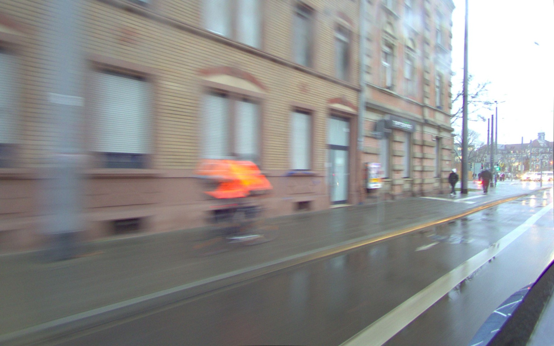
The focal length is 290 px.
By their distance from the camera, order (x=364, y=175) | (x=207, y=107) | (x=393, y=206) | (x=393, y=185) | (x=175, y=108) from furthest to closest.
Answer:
(x=393, y=185) > (x=364, y=175) > (x=393, y=206) > (x=207, y=107) > (x=175, y=108)

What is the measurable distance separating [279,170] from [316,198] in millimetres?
1901

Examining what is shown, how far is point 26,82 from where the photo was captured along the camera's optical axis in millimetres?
4811

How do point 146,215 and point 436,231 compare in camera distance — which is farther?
point 436,231

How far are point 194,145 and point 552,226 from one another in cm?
1009

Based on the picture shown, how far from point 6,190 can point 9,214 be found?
386mm

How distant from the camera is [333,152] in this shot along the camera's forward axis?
35.7ft

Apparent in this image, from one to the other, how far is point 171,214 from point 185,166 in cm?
109

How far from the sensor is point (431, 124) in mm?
15929

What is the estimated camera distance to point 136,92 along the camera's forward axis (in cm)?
611

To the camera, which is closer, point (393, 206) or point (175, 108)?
point (175, 108)

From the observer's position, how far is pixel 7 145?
189 inches

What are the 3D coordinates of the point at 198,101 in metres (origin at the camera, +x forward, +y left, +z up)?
(6.87, 1.80, 1.58)

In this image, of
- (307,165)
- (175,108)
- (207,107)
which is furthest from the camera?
(307,165)

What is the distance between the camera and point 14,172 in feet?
15.3

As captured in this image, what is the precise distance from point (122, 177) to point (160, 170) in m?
0.77

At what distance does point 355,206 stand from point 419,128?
7.37m

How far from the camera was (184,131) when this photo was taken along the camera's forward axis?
21.8ft

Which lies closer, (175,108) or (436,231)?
(175,108)

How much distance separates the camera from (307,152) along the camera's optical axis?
32.0 feet

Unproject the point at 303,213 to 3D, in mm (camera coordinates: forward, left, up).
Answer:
(9058, -963, -1331)

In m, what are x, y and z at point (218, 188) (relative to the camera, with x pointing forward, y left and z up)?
(4.83, 0.92, -0.31)

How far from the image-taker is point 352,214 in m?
8.95
